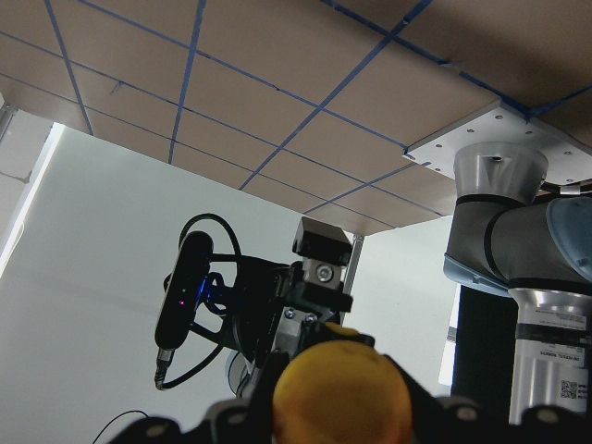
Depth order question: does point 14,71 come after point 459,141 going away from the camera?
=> Yes.
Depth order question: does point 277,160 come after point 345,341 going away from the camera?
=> Yes.
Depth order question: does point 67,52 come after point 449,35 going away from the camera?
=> Yes.
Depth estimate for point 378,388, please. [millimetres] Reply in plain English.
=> It's about 125 mm away.
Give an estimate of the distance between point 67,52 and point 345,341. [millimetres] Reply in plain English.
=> Around 907 mm.
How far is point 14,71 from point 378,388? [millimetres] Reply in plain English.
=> The distance is about 1148 mm.
